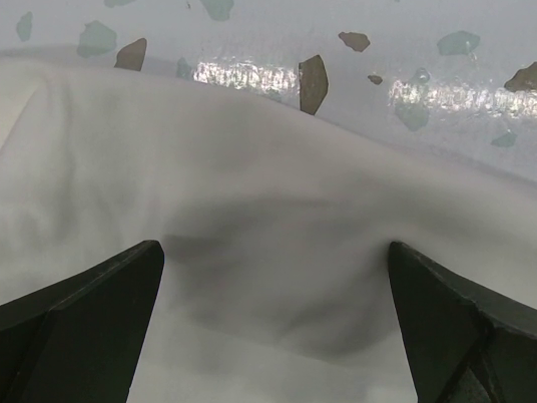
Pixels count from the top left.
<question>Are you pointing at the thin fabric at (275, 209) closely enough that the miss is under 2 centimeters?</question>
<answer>yes</answer>
